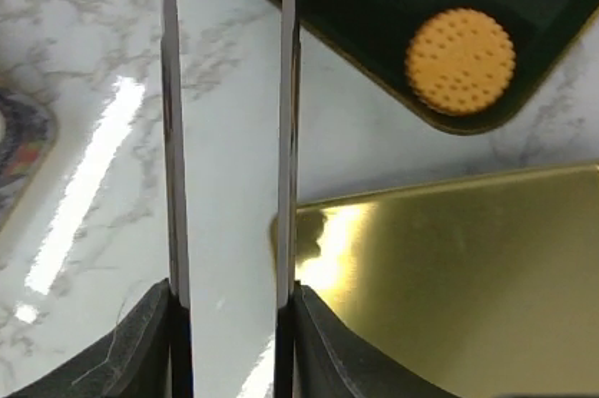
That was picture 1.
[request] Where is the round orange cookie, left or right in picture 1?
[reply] Right.
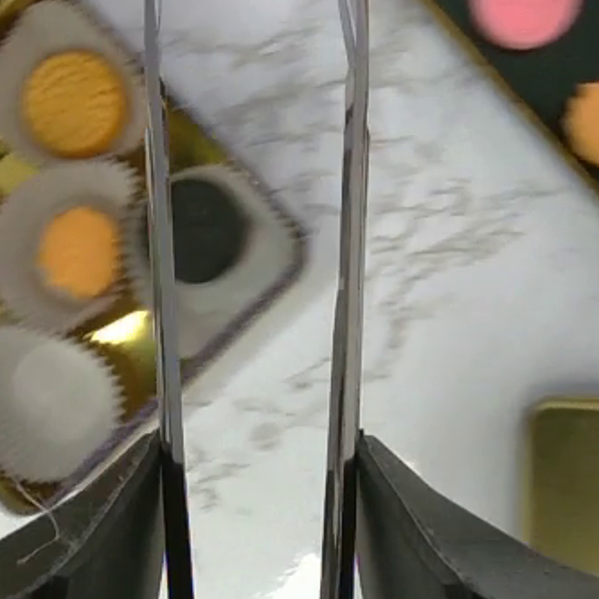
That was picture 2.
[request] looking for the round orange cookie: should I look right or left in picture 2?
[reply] Left.
